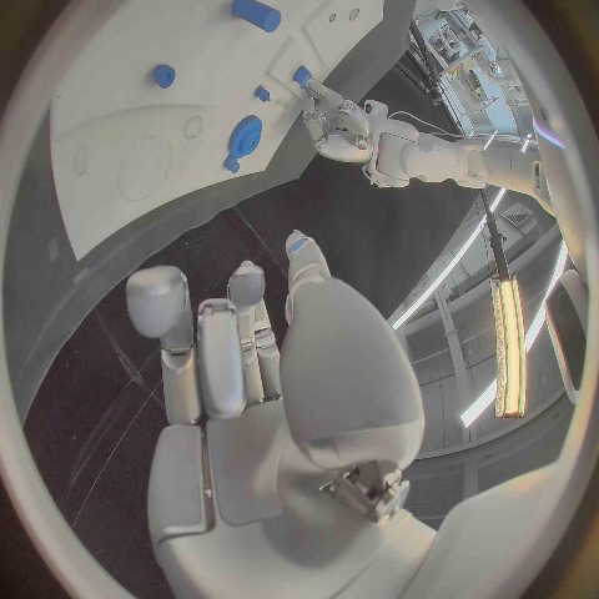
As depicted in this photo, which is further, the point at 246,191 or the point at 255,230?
the point at 255,230

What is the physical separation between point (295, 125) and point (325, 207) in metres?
0.53

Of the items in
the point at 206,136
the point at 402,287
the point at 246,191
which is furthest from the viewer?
the point at 402,287

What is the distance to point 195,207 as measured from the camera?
0.26m

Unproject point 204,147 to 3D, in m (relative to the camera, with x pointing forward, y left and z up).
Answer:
(0.168, 0.117, 0.158)

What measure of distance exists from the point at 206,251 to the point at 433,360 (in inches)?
119.72

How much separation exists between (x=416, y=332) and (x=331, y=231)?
257.1cm

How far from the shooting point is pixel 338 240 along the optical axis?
87.9 centimetres

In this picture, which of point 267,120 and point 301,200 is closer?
point 267,120

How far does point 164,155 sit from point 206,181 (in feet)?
0.34

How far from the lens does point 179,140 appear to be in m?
0.13

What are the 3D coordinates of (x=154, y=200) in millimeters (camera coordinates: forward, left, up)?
(155, 176, 100)

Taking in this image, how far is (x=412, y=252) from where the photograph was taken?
0.83m

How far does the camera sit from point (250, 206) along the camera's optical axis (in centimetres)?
85.8

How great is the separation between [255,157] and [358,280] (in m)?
0.84

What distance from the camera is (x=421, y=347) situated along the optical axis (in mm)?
2264

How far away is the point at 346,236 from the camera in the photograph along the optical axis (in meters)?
0.86

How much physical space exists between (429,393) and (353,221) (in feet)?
7.95

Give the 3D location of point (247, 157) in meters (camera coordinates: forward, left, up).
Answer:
(0.276, 0.089, 0.219)

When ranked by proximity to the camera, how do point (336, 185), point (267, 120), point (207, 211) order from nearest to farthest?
point (267, 120) < point (207, 211) < point (336, 185)

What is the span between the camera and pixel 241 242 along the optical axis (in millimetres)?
887

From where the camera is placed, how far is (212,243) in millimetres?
779

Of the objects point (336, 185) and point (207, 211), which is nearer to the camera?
point (207, 211)
